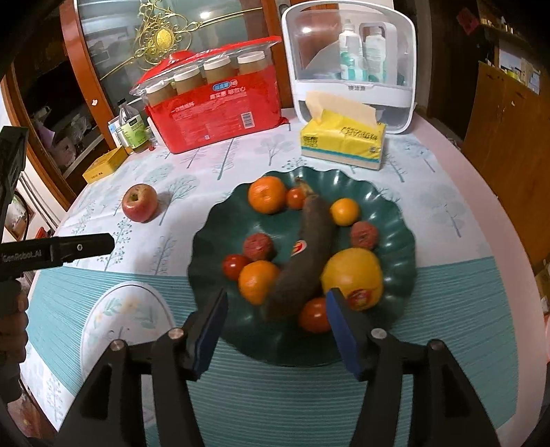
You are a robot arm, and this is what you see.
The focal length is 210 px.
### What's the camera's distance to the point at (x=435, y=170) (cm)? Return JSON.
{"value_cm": 28.6}

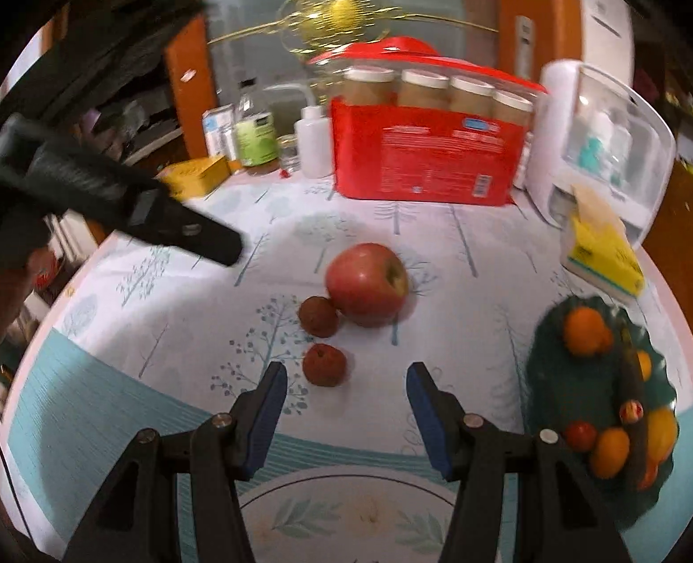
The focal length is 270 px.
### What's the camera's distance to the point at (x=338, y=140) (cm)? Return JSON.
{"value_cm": 32.2}

